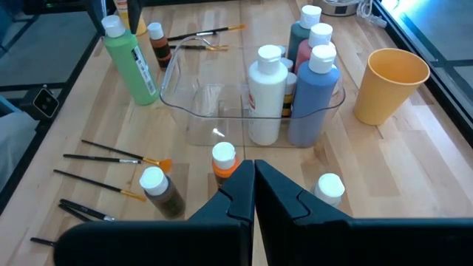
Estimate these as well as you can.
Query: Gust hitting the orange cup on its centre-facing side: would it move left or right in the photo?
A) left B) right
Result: B
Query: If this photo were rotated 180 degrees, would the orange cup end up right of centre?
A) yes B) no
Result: B
